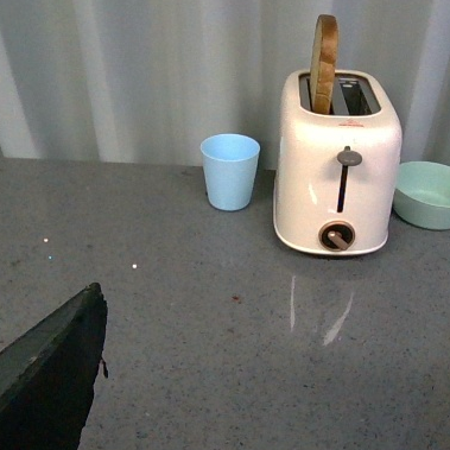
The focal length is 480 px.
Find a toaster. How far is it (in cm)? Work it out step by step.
Location: (337, 164)
Edges: (278, 158), (398, 167)
Size in pixels = √((398 − 278)² + (167 − 158)²) = 120 px
Actual size ≈ 12.8 cm
Distance = focal length × actual size ÷ size in pixels = 480 × 12.8 ÷ 120 = 51.2 cm
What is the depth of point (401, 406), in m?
0.397
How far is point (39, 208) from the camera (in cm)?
64.4
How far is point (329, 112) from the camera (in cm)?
54.5
